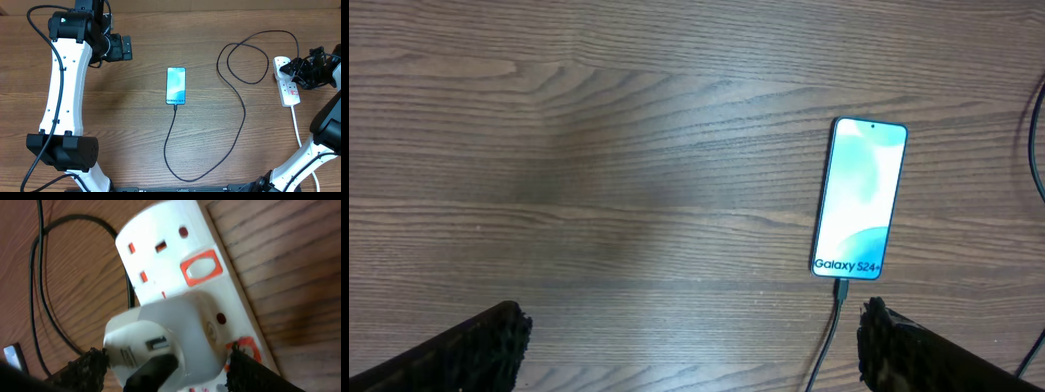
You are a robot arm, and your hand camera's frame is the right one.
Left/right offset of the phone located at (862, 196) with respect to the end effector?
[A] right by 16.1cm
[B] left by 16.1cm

[A] right by 16.1cm

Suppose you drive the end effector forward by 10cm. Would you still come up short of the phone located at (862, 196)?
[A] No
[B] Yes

[B] Yes

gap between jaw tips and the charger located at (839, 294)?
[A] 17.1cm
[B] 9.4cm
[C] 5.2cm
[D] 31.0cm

[D] 31.0cm

